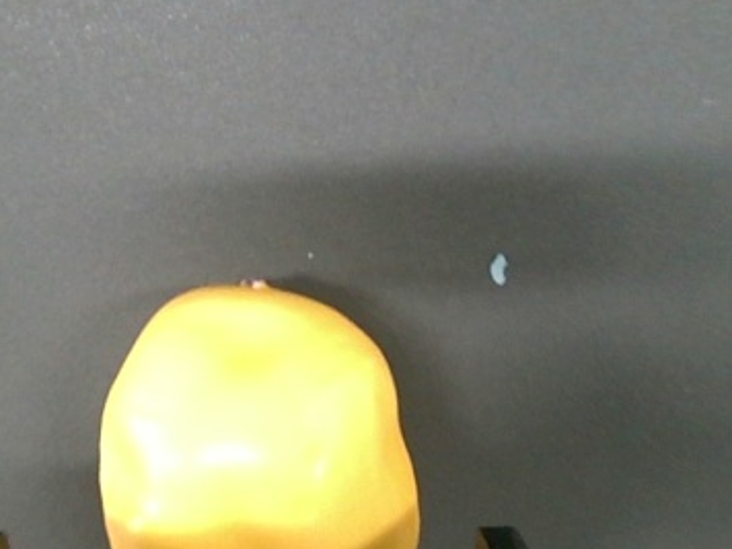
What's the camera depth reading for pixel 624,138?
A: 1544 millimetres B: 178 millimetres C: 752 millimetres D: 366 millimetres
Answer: B
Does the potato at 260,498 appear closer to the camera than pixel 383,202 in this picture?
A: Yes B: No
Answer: A
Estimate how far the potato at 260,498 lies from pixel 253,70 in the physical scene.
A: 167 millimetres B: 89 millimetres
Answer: B
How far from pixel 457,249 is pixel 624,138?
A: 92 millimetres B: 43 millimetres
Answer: B
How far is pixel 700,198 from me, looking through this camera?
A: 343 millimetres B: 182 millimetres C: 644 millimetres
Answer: B
